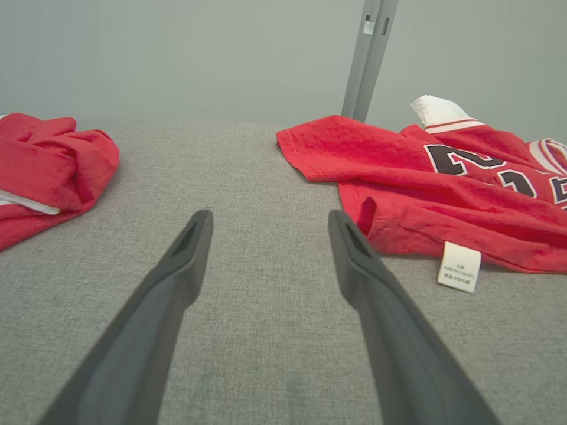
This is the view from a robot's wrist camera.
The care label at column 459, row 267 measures 0.027 m across.
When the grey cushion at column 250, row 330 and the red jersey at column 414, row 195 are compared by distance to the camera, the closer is the grey cushion.
